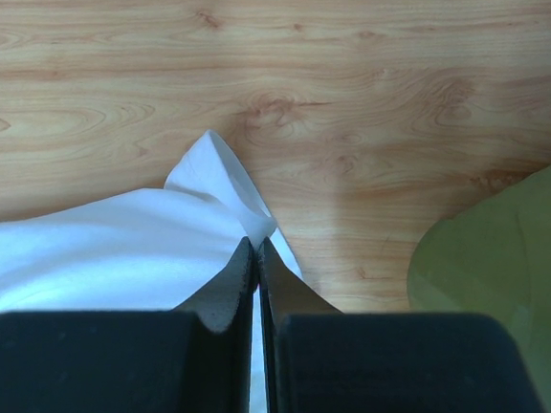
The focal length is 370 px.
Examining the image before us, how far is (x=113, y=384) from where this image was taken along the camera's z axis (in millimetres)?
30

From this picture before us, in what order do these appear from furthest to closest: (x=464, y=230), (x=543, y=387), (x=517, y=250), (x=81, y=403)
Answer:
(x=464, y=230) > (x=517, y=250) > (x=543, y=387) > (x=81, y=403)

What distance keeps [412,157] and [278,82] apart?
102mm

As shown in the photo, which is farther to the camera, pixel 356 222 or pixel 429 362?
pixel 356 222

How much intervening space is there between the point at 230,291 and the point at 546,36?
0.28 meters

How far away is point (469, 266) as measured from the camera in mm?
189

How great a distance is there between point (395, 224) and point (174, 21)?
19.6 centimetres

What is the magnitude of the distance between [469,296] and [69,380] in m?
0.19

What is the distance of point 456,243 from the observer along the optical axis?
0.21 metres

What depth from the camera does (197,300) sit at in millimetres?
83

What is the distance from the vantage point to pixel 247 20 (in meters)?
0.23

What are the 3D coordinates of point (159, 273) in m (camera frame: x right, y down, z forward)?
(-0.075, 0.044, 0.237)

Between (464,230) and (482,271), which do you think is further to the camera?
(464,230)

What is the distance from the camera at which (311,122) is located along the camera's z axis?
24.2 cm

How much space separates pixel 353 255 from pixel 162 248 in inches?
5.03

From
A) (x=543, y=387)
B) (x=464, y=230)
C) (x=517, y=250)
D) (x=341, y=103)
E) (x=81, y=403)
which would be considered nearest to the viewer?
(x=81, y=403)

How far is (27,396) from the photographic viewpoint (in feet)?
0.10

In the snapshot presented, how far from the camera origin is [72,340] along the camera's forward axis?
0.104ft

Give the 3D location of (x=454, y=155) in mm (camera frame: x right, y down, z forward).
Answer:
(121, -35, 252)

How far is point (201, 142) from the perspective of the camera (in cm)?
22.9

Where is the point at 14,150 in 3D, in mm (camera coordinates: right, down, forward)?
(-169, -36, 230)

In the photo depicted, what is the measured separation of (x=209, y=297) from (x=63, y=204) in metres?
0.20
